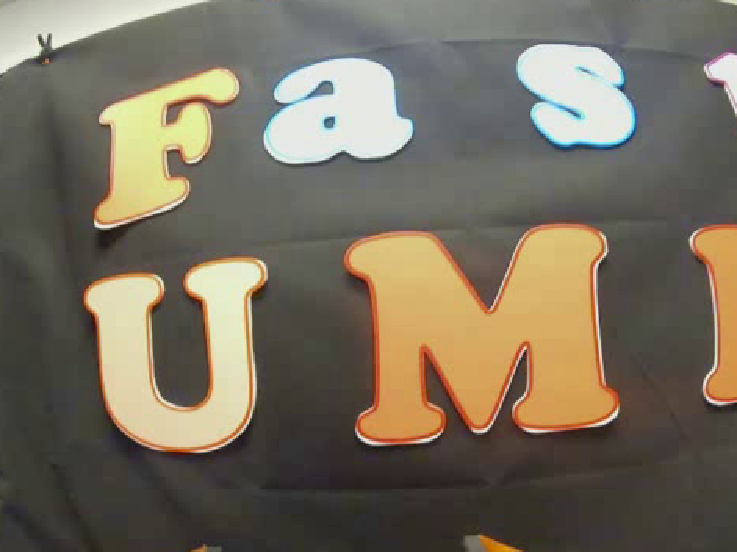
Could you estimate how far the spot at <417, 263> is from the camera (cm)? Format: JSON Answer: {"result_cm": 66.9}
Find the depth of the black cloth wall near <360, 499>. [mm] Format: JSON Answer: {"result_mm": 603}
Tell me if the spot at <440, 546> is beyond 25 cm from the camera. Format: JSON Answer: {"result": true}
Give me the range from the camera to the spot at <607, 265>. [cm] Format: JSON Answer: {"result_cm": 64.0}
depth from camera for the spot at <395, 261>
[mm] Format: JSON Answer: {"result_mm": 673}
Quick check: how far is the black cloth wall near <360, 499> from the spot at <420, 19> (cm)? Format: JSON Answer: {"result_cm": 89.8}
